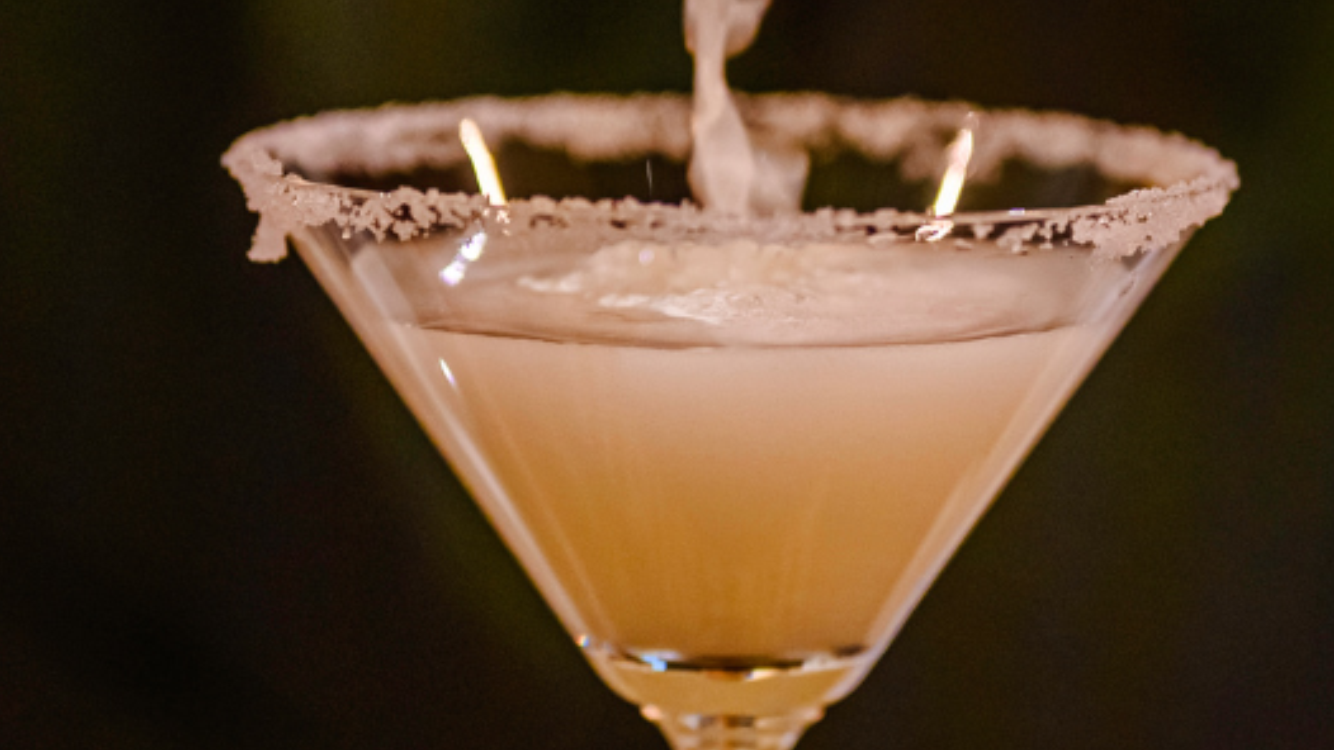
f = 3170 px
The span of the glass rim along its longest direction is 12.2 cm.
Looking through the camera, the glass rim is about 41.4 cm away.
